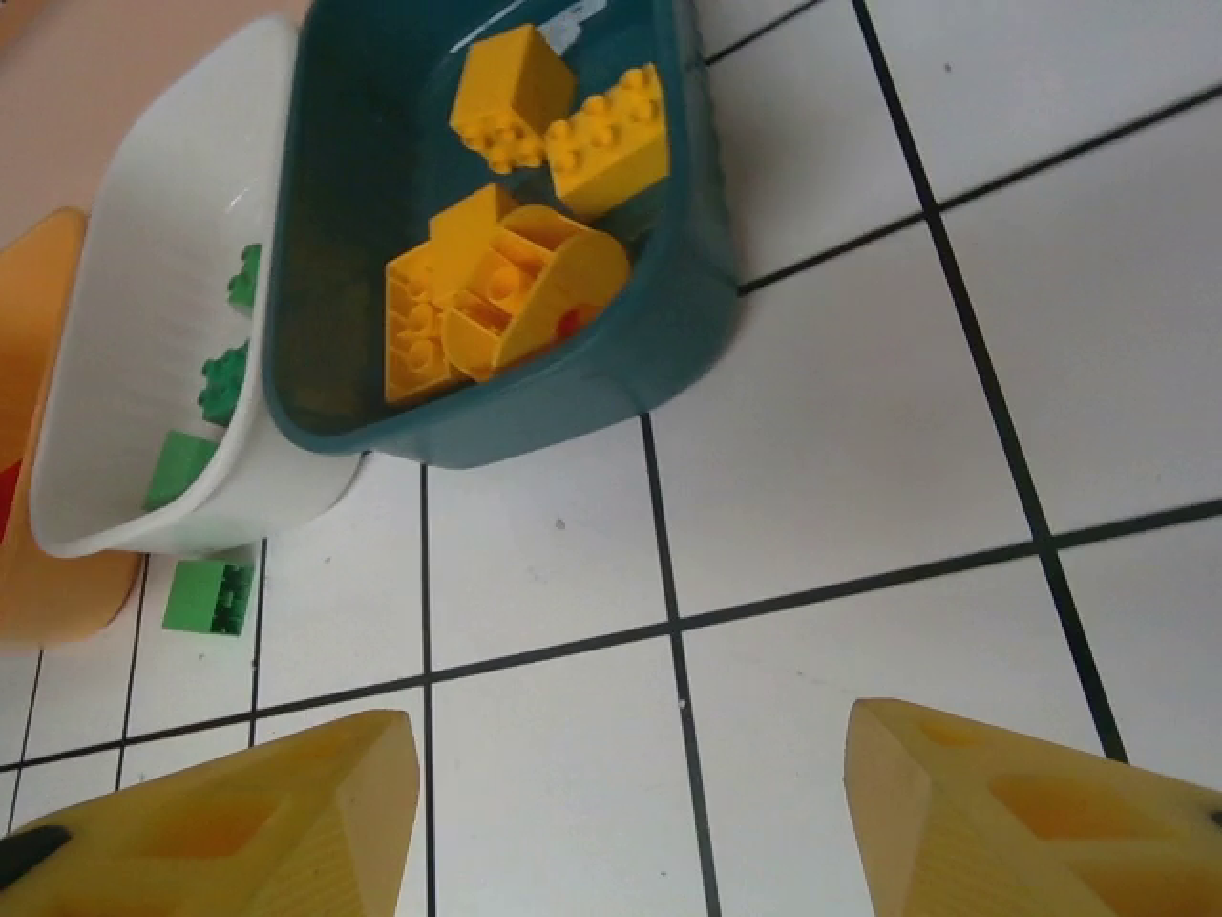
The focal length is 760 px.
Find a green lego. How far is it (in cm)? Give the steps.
Position in the image: (210, 593)
Endpoints: (201, 633), (215, 559)
Apparent size = sqrt((215 - 201)^2 + (633 - 559)^2) = 75 px
Actual size: about 3.2 cm
Distance from the camera = focal length * actual size / apparent size = 760 * 3.2 / 75 = 32.4 cm
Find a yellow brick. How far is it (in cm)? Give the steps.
Position in the image: (608, 151)
Endpoints: (587, 100), (641, 190)
Apparent size = sqrt((641 - 587)^2 + (190 - 100)^2) = 105 px
Actual size: about 3.7 cm
Distance from the camera = focal length * actual size / apparent size = 760 * 3.7 / 105 = 26.8 cm
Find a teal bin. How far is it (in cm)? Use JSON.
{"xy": [375, 161], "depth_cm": 32.5}
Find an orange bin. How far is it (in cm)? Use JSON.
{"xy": [52, 600], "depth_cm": 35.4}
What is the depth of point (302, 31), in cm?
31.5
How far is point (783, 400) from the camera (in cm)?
22.5
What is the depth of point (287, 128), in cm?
29.7
